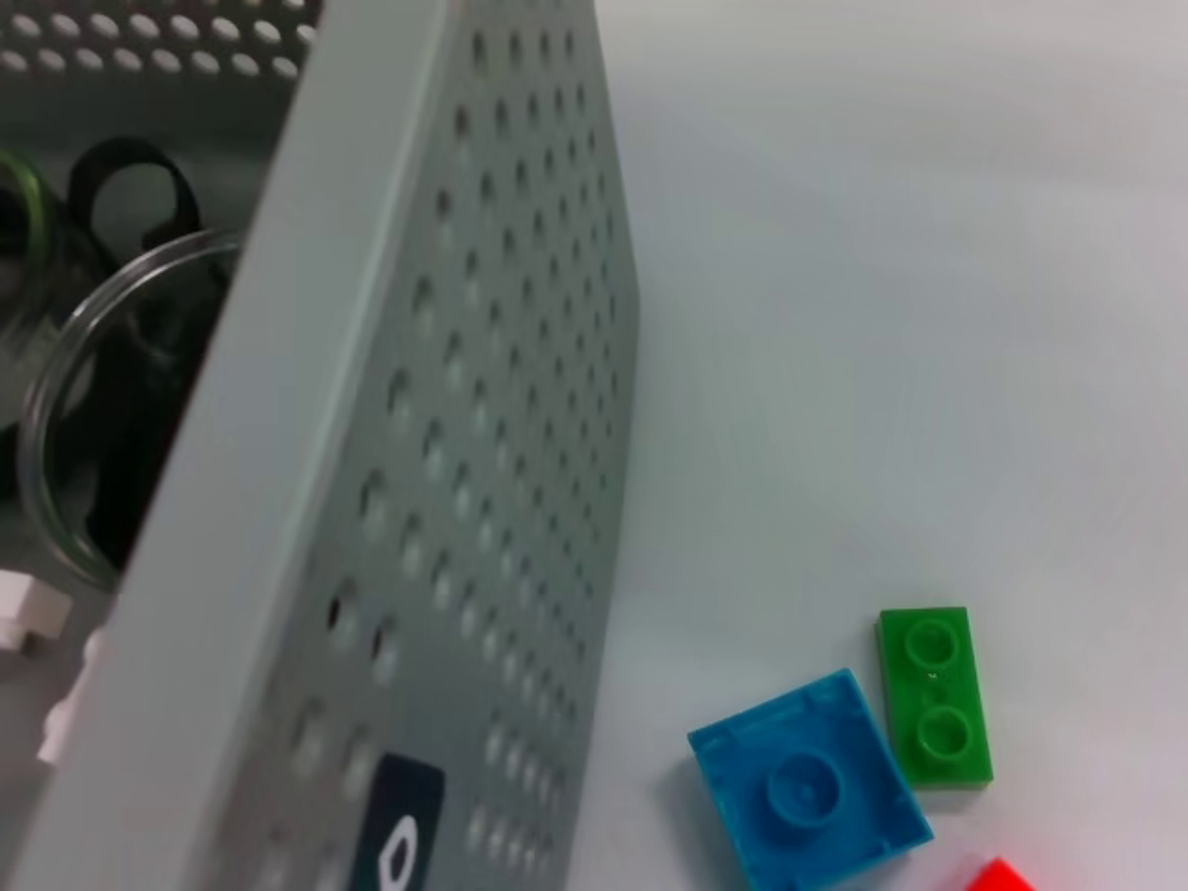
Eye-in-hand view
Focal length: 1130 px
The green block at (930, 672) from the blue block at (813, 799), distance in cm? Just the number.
3
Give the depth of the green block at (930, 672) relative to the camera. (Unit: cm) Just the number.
20
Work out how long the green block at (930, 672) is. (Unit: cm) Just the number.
3
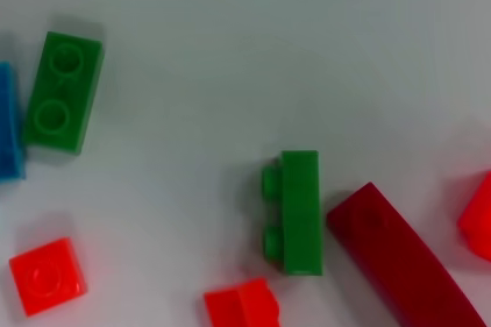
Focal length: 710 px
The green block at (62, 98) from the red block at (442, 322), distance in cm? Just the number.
11
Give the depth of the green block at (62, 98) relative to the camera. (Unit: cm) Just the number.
19
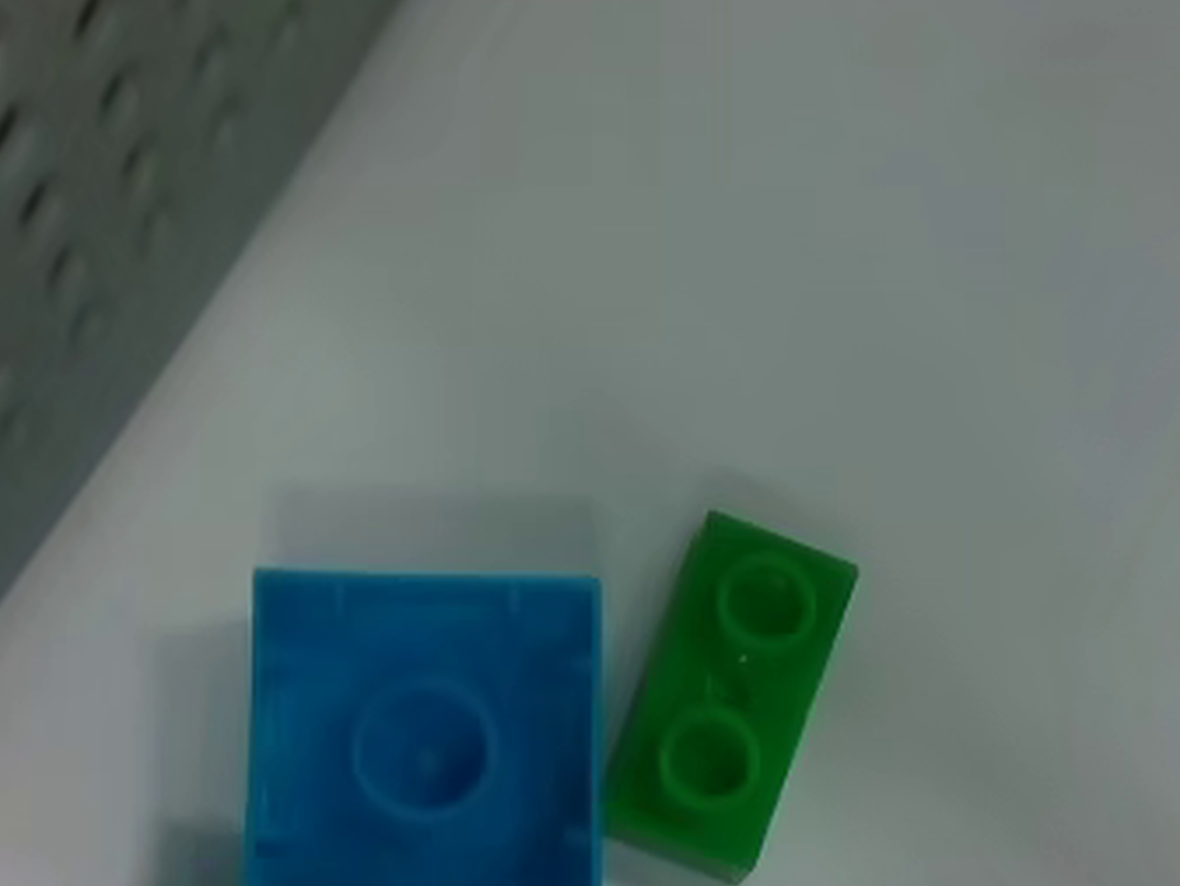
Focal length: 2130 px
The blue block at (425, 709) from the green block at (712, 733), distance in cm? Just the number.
3
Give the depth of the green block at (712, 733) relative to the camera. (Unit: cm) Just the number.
19
